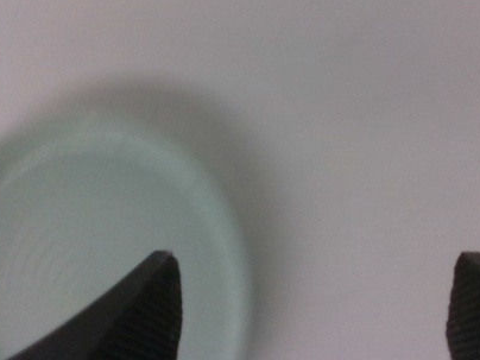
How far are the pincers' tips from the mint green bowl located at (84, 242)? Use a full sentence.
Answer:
The gap from the gripper tips to the mint green bowl located at (84, 242) is around 199 mm.
